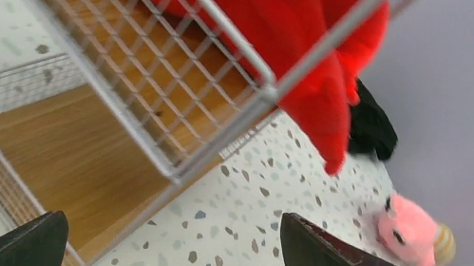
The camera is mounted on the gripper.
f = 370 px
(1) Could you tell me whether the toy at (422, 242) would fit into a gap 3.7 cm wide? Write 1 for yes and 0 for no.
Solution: 0
